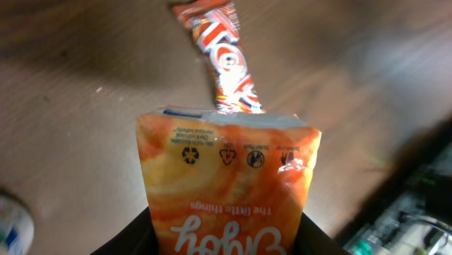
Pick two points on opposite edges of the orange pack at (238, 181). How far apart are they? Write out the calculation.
Actual span ≈ 4.6 cm
Opposite edges: (144, 180), (309, 183)
Apparent span = √((309 − 144)² + (183 − 180)²) = 165 px
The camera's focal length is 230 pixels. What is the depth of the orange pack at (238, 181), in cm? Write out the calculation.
Depth = focal length × actual span / apparent span = 230 × 4.6 / 165 = 6.4 cm
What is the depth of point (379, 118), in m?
0.311
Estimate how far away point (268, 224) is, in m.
0.063
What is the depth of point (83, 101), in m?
0.187
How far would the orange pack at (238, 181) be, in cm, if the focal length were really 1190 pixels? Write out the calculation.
Depth = focal length × actual span / apparent span = 1190 × 4.6 / 165 = 33.2 cm
